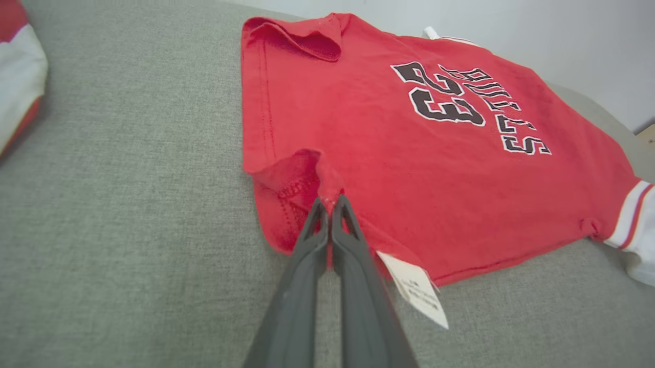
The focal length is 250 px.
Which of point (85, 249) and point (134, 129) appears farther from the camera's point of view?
point (134, 129)

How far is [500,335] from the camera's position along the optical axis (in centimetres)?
12.8

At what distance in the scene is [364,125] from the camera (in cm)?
17.8

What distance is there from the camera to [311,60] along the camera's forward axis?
214mm

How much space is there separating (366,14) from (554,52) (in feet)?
1.705

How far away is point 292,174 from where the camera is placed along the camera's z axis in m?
0.128

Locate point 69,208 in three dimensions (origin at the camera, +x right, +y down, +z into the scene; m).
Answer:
(-0.112, 0.014, 0.105)

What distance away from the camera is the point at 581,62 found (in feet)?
2.078

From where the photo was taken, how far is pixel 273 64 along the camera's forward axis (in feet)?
0.644

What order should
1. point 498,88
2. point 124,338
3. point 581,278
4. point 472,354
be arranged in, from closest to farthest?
point 124,338 < point 472,354 < point 581,278 < point 498,88

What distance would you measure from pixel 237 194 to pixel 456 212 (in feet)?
0.435

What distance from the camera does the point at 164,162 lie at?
12.7 cm

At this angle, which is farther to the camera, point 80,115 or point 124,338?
point 80,115

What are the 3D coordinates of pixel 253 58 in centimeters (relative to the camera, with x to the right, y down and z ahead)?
(-5.5, -9.2, 19.2)

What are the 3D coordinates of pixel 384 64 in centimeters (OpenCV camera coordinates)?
(5.8, -11.0, 24.2)

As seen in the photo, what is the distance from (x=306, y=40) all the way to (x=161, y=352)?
0.231 meters

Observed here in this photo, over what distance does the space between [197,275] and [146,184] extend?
5.1 centimetres

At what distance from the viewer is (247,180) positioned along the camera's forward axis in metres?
0.133

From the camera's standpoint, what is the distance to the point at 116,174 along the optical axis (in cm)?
11.7

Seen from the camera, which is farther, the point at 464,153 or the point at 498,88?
the point at 498,88

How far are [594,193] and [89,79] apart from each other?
0.398 m

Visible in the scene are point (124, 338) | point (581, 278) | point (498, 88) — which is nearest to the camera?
point (124, 338)

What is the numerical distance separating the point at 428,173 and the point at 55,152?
0.209 m
